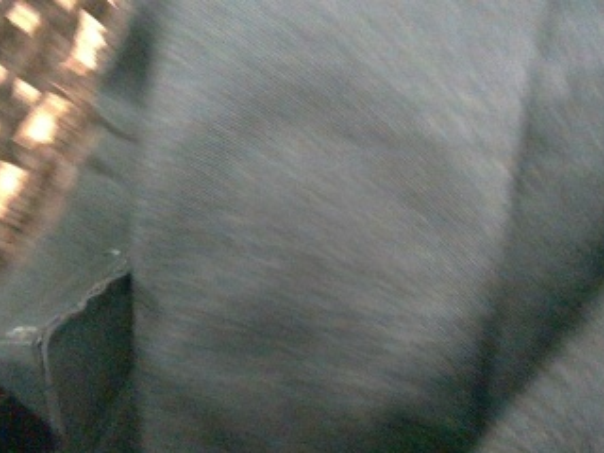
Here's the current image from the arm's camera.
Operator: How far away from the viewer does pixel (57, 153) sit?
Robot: approx. 13.4 cm
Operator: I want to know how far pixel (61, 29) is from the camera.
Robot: approx. 14.4 cm
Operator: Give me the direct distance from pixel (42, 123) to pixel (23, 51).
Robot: approx. 2.7 cm
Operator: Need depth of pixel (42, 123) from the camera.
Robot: approx. 13.6 cm
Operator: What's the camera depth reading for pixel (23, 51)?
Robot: approx. 14.2 cm
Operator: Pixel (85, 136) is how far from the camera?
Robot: approx. 12.9 cm
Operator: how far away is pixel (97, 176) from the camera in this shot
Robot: approx. 11.6 cm
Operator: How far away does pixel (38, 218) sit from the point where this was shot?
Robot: approx. 12.1 cm
